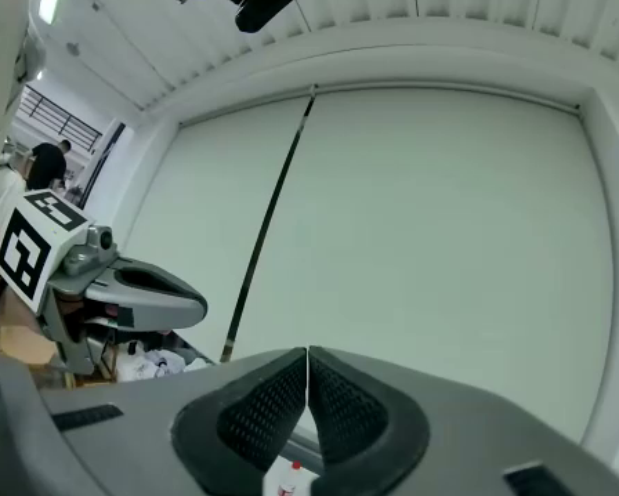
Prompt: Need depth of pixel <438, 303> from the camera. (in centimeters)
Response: Around 71.3 cm.

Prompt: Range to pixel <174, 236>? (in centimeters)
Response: Estimated at 144.4 cm.

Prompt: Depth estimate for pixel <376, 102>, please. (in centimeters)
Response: Maybe 106.5 cm.

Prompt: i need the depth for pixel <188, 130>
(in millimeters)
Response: Maybe 1915 mm.

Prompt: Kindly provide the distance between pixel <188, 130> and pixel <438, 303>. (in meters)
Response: approx 2.642 m

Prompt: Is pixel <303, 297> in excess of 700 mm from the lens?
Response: yes

